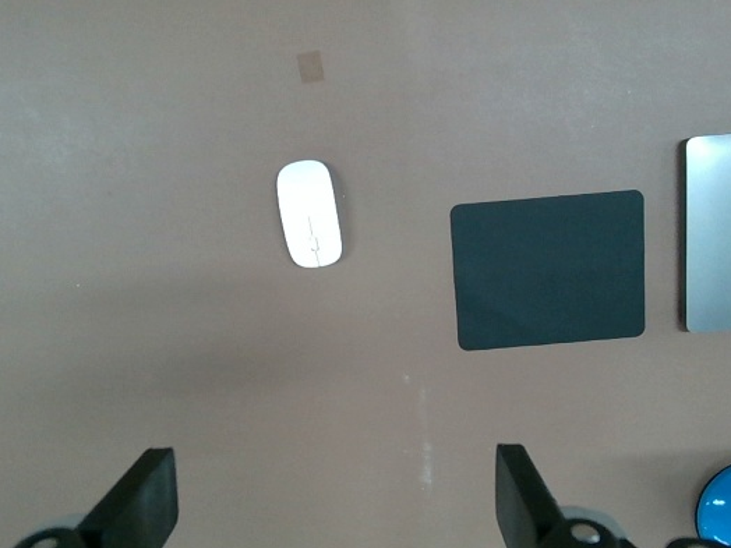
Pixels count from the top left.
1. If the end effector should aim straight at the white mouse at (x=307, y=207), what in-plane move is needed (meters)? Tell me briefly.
Move the gripper 0.058 metres to the left and 0.073 metres up.
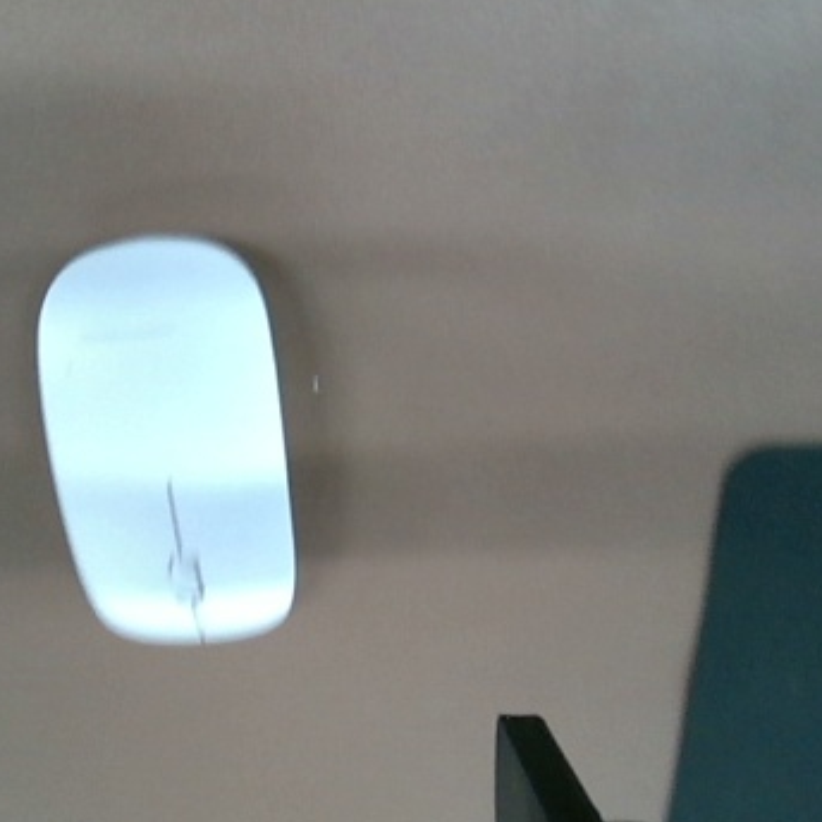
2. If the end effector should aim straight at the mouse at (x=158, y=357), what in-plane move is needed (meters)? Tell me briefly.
Move the gripper 0.020 metres to the left and 0.064 metres up.
